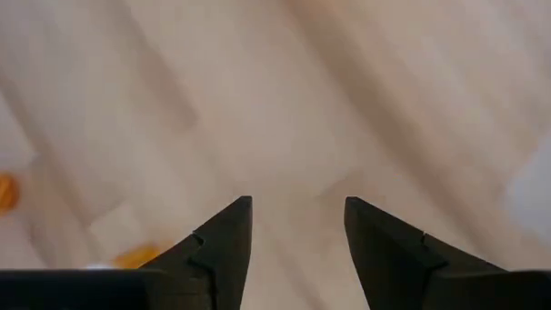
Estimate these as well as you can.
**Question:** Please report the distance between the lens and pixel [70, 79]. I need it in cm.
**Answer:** 26.0

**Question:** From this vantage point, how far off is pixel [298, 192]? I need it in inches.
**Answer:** 9.4

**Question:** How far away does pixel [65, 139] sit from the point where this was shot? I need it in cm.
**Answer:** 25.7

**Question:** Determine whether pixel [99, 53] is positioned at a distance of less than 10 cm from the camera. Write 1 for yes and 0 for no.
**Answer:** 0

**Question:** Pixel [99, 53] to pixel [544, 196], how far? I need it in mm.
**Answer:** 382

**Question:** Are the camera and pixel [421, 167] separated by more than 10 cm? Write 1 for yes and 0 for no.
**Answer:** 1

